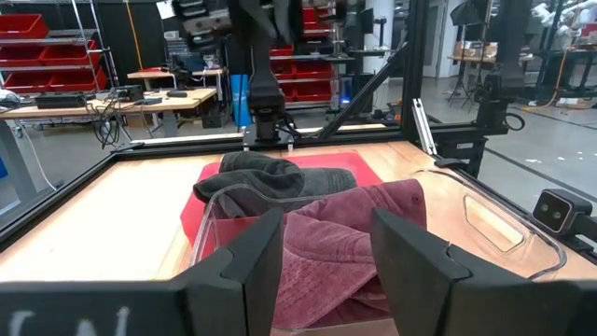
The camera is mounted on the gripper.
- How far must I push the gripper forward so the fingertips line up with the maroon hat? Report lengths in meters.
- Approx. 0.068 m.
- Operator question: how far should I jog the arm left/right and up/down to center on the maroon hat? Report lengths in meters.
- Shift 0.010 m to the right and 0.093 m down.
